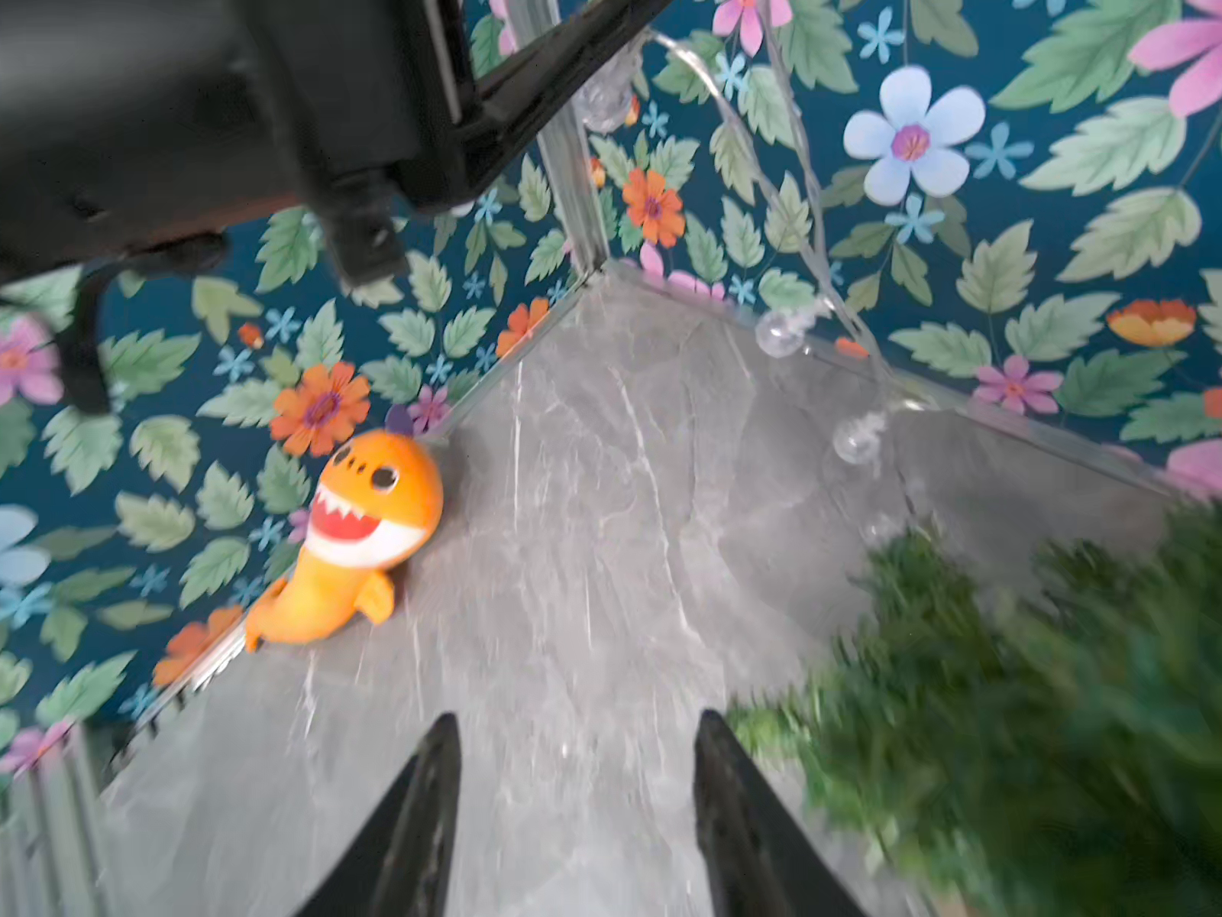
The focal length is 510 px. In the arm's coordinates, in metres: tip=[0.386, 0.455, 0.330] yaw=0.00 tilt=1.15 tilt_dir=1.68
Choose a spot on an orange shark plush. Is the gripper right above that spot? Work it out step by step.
Orange shark plush: at (379, 491)
Spot straight below the gripper: (685, 845)
Error right in the image ≈ -0.216 m
Error up in the image ≈ 0.222 m
Image right, in the arm's axes = (cos(yaw), sin(yaw)) = (cos(0.00), sin(0.00)) = (1.000, 0.000)
Image up, in the arm's axes = (-sin(yaw), cos(yaw)) = (0.000, 1.000)
Move = error right · image right + error up · image up = -0.216 · (1.000, 0.000) + 0.222 · (0.000, 1.000) = (-0.216, 0.222) m
Target = tip + move = (0.386, 0.455) + (-0.216, 0.222) = (0.170, 0.677) m
Distance to move = √((-0.216)² + 0.222²) = 0.310 m
Lined up (within 0.02 m)? 0.310 ≥ 0.02, so no
